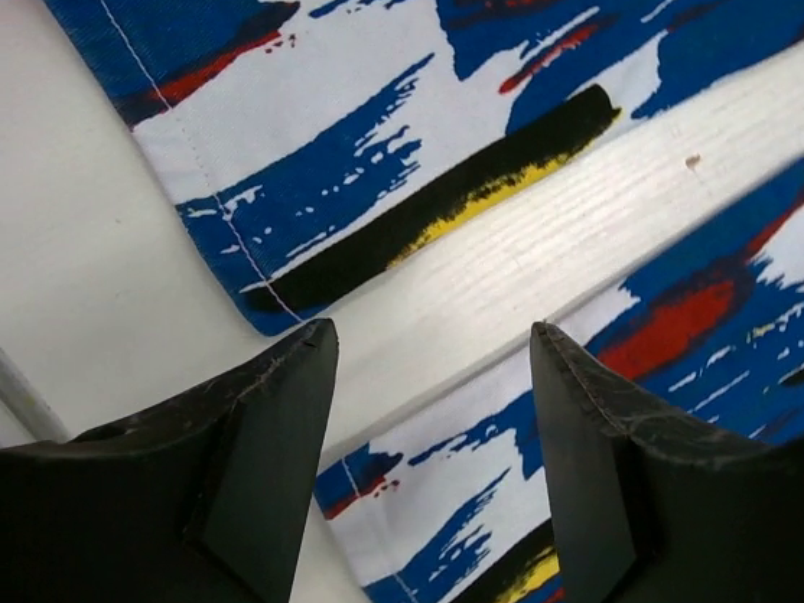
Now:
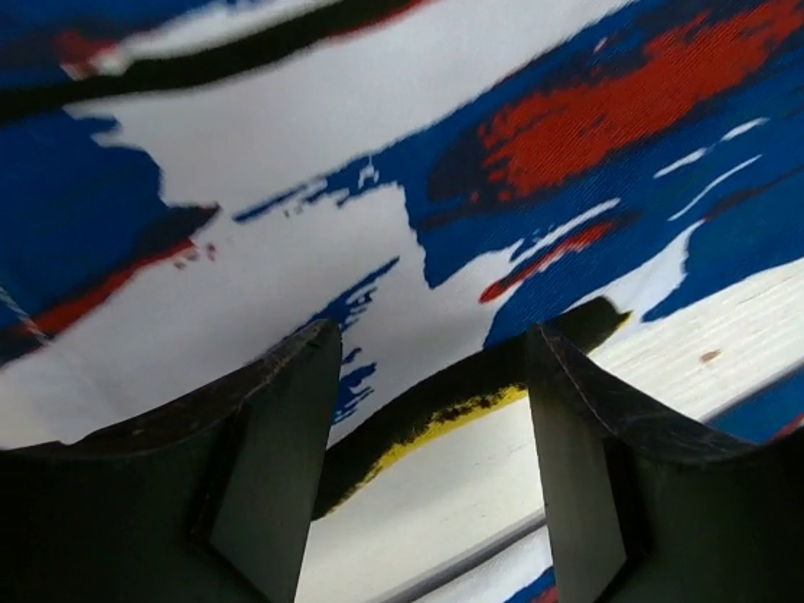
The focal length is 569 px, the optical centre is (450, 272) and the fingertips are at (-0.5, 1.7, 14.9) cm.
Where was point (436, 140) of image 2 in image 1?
out of view
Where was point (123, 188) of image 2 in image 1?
out of view
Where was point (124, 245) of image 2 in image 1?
[229, 33]
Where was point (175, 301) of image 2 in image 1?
[266, 79]
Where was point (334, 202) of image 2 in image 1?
[383, 5]
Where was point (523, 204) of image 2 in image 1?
[526, 11]
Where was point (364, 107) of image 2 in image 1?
out of view
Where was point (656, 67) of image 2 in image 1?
out of view
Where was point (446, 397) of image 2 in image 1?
[479, 178]
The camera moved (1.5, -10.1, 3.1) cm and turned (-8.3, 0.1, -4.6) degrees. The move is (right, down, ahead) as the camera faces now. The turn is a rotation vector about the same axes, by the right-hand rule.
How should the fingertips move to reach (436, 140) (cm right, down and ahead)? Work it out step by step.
Same point in image 1: out of view, so can't triangulate
Depth ~ 14.5 cm
Right of the camera = (x - centre x) * depth / focal length = (436 - 450) * 14.5 / 569 = -0.4 cm
Down from the camera = (y - centre y) * depth / focal length = (140 - 272) * 14.5 / 569 = -3.4 cm
From the fingertips = (right, down, depth) - fingertips = (-0.4, -3.4, 14.5) - (-0.5, 1.7, 14.9) = (0.1, -5.1, -0.4) cm
Between the fingers? no
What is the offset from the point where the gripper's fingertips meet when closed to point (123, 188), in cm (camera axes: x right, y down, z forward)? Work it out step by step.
Same point in image 1: out of view, so can't triangulate
Depth ~ 13.2 cm
Right of the camera = (x - centre x) * depth / focal length = (123 - 450) * 13.2 / 569 = -7.6 cm
Down from the camera = (y - centre y) * depth / focal length = (188 - 272) * 13.2 / 569 = -1.9 cm
From the fingertips = (right, down, depth) - fingertips = (-7.6, -1.9, 13.2) - (-0.5, 1.7, 14.9) = (-7.1, -3.6, -1.7) cm
Between the fingers? no
